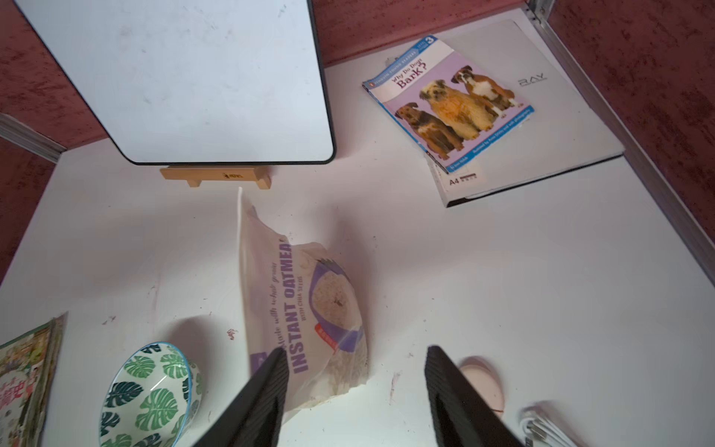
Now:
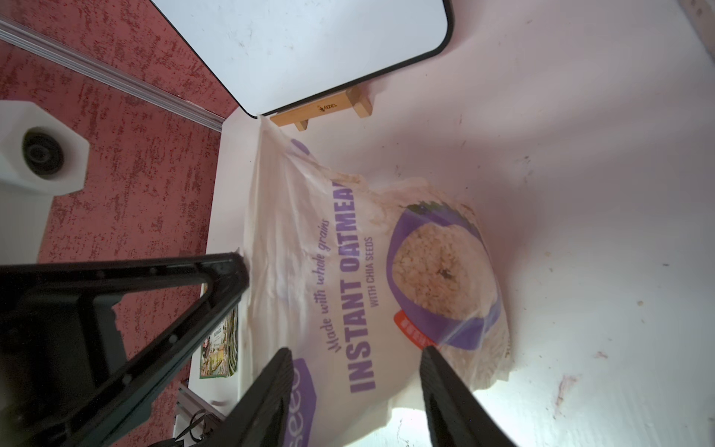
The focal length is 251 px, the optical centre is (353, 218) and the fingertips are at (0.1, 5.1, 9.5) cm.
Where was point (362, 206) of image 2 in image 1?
[296, 256]
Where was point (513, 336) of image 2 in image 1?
[369, 351]
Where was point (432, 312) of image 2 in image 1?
[334, 324]
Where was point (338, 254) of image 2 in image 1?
[283, 285]
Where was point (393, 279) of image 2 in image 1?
[312, 304]
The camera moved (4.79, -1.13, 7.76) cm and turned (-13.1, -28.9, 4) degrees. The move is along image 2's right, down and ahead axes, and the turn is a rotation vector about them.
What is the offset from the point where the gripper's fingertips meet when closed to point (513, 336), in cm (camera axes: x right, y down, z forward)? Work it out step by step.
Same point in image 1: (369, 351)
Lens distortion: small, but non-square pixels can throw off triangulation
Depth ≈ 20.7 cm
Right of the camera ≈ 13.3 cm
Down from the camera ≈ 9.0 cm
Offset = (right, down, depth) − fingertips = (13.3, 9.0, 20.7) − (0.1, 5.1, 9.5) = (13.2, 3.9, 11.2) cm
If I closed now, would that point be between the fingertips? no
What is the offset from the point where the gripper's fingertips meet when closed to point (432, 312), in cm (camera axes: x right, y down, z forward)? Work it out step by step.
Same point in image 1: (334, 324)
Lens distortion: small, but non-square pixels can throw off triangulation
Depth ≈ 12.9 cm
Right of the camera ≈ 4.1 cm
Down from the camera ≈ 4.5 cm
Offset = (right, down, depth) − fingertips = (4.1, 4.5, 12.9) − (0.1, 5.1, 9.5) = (4.0, -0.6, 3.4) cm
If I closed now, would that point be between the fingertips? no
